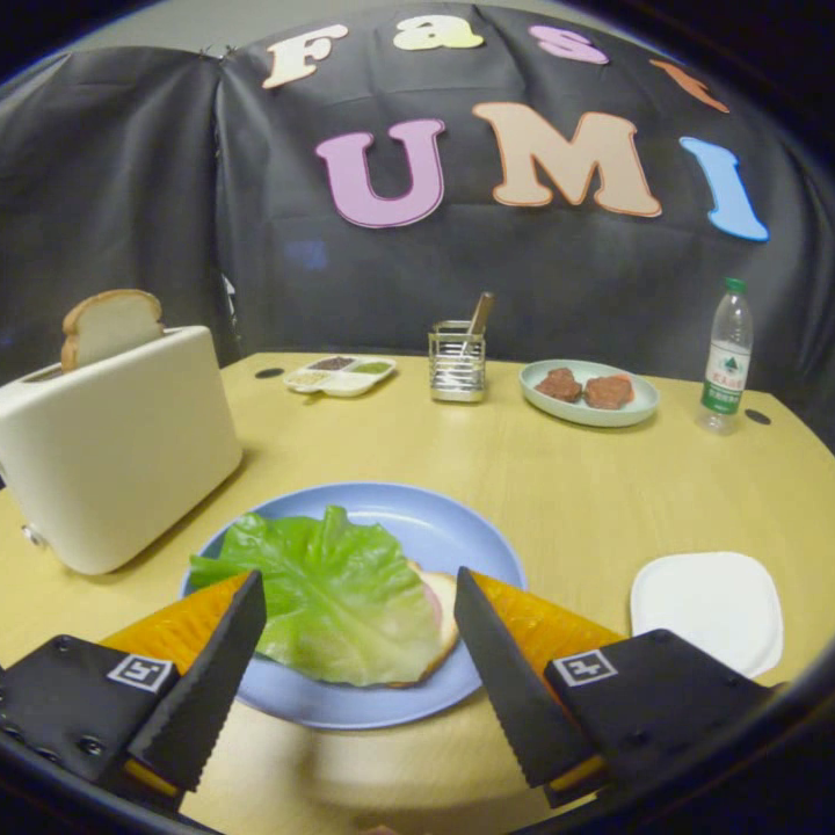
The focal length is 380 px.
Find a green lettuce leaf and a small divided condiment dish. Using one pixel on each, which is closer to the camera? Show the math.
Green lettuce leaf: at (329, 592), depth ≈ 19.0 cm
Small divided condiment dish: at (341, 374), depth ≈ 66.0 cm
Depths: 19.0 < 66.0
Closer to the camera: green lettuce leaf
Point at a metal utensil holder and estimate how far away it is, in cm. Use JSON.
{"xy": [458, 360], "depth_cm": 51.0}
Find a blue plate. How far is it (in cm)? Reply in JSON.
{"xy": [428, 522], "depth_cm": 27.1}
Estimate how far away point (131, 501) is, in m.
0.26
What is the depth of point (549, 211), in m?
0.59
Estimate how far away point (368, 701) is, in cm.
14.6
